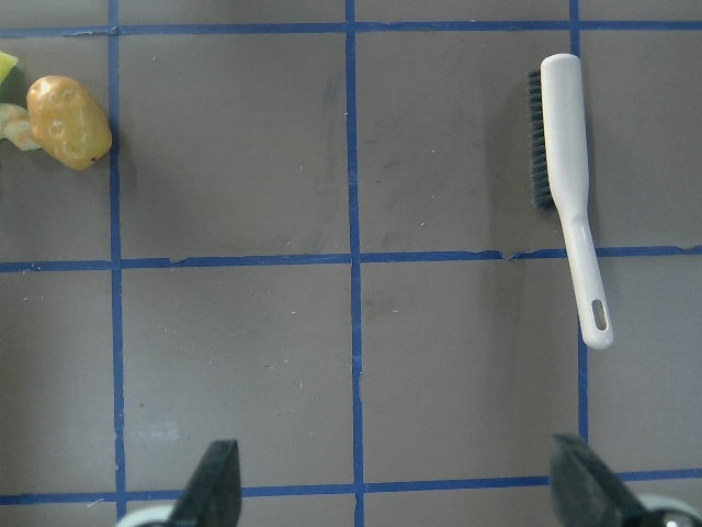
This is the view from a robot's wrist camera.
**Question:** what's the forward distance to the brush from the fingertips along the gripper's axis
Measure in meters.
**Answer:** 0.324 metres.

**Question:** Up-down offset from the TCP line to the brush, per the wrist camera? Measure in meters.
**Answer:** Jog 0.097 metres up.

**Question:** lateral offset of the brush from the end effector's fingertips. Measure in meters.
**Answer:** I'd say 0.187 metres to the right.

